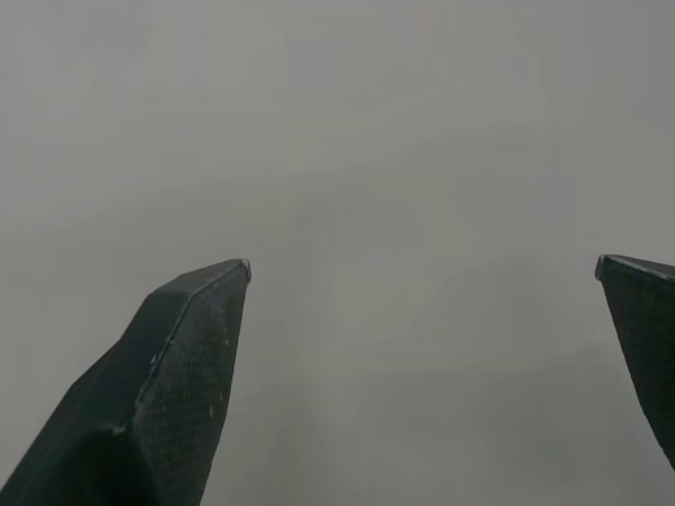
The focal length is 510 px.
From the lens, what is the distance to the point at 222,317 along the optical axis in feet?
0.28

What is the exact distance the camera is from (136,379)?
61 millimetres

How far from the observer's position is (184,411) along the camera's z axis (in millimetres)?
68

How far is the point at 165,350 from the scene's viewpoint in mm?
65

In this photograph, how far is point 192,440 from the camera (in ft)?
0.23

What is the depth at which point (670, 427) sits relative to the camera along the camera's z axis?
0.07m

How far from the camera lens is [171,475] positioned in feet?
0.21

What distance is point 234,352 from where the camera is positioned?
9.3 centimetres

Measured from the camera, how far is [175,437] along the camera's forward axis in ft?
0.21

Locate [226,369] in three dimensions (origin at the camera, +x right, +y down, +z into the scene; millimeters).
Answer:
(-18, 19, 88)
